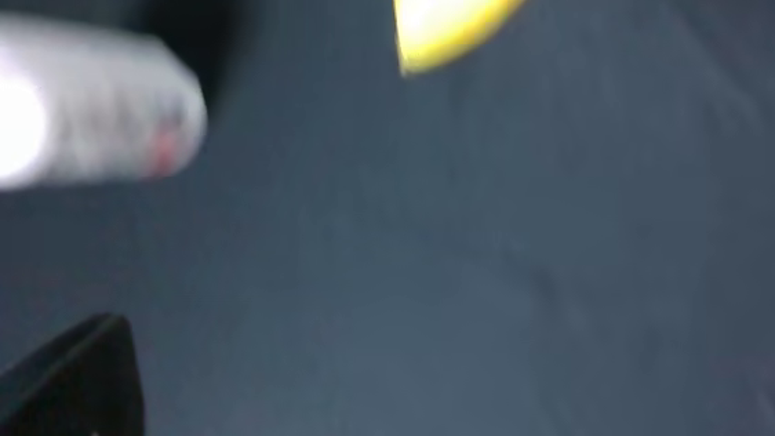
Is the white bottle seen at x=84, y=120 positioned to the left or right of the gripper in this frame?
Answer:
Pretty sure it's left.
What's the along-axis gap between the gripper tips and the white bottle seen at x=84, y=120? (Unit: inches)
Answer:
Looks like 8.2 inches.
